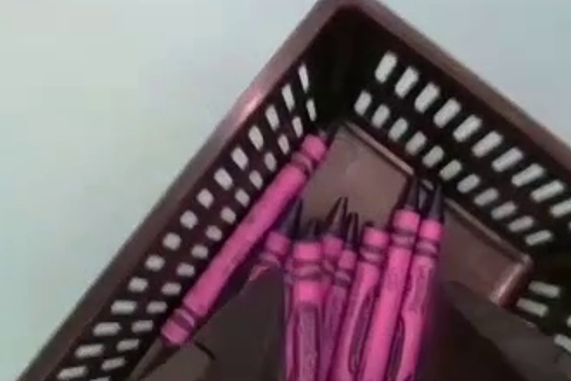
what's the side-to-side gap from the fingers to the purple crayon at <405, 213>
1.9 cm to the right
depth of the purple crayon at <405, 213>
Approx. 17.8 cm
